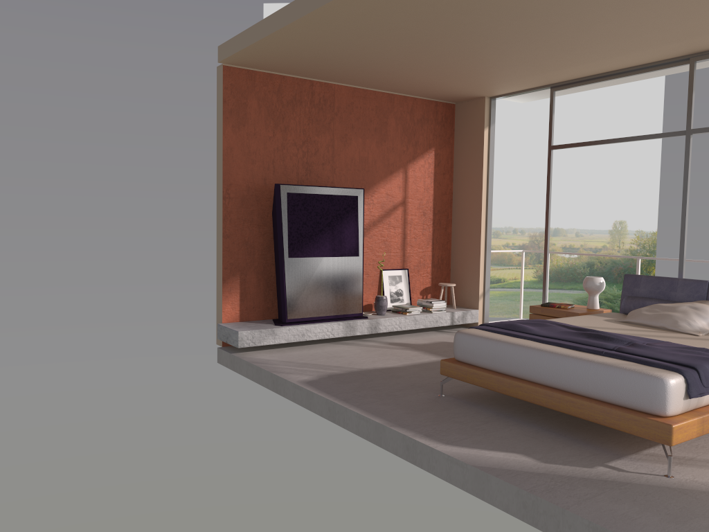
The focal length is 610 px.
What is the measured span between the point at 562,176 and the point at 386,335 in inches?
750

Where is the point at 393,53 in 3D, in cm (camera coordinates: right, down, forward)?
(40, -216, 625)

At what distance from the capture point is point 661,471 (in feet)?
11.9

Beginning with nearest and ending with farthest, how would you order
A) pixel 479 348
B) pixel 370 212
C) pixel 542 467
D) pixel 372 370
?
pixel 542 467 < pixel 479 348 < pixel 372 370 < pixel 370 212

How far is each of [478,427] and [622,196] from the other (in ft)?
74.4

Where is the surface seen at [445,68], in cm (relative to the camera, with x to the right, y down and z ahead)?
(101, -219, 680)

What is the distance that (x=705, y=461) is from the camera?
379 cm

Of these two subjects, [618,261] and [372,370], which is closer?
[372,370]

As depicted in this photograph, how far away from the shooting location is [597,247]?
2466 cm

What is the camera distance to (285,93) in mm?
7219

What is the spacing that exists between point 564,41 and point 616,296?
21.1m

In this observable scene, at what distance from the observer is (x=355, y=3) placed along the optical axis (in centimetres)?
484

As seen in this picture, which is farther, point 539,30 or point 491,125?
point 491,125

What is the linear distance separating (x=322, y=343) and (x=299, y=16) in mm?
3678

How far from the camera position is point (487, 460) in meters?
3.73

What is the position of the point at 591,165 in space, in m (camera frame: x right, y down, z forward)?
(9.45, -3.99, 24.47)

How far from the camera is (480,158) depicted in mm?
8350

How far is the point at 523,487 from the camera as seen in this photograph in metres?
3.37

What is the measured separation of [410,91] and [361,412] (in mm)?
4843

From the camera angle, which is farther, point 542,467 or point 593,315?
point 593,315

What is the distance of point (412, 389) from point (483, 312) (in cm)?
345

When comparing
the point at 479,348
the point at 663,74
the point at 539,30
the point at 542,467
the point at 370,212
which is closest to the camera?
the point at 542,467

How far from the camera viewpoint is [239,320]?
7.08 m
